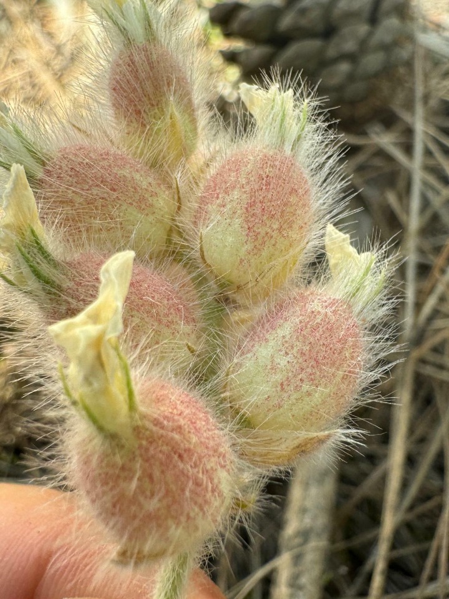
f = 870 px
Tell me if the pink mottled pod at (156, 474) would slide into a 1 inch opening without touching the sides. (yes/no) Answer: yes
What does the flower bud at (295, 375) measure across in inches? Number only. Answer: 0.4
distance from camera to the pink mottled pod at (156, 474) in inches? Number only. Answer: 2.5
